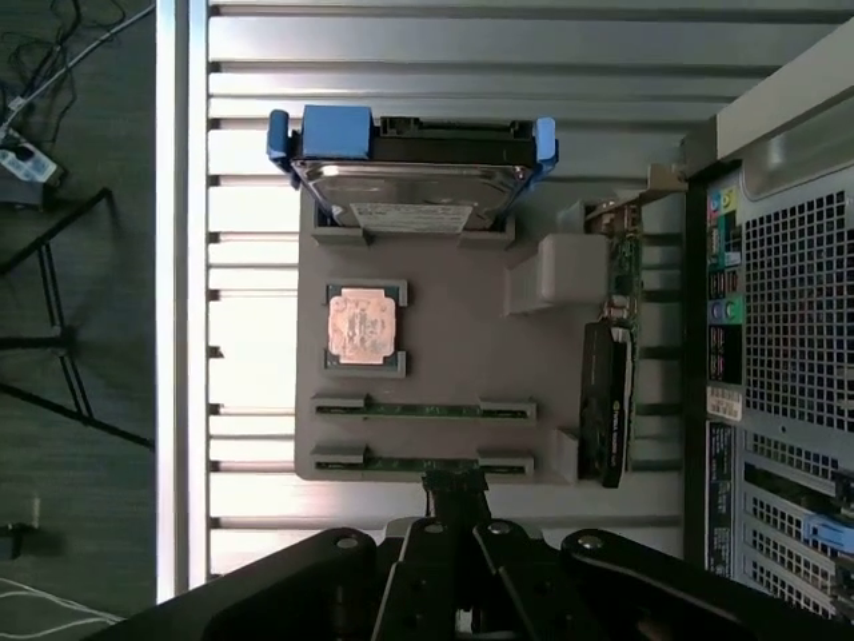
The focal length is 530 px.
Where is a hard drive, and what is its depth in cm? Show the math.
Pixel: (392, 174)
Edges: (275, 164), (538, 179)
Span in pixels = √((538 - 275)² + (179 - 164)²) = 263 px
Physical span ≈ 11.2 cm
Depth = focal length × physical span / span in pixels = 530 × 11.2 / 263 = 22.6 cm
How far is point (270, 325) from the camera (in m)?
0.364
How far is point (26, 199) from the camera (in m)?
1.146
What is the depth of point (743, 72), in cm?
36.8
